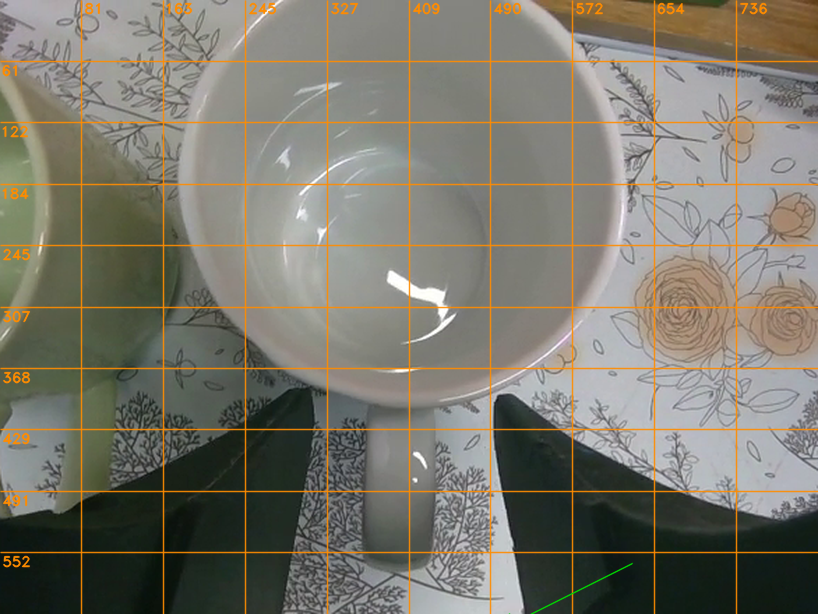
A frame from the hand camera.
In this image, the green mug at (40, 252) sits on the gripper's left.
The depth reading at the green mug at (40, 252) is 10 cm.
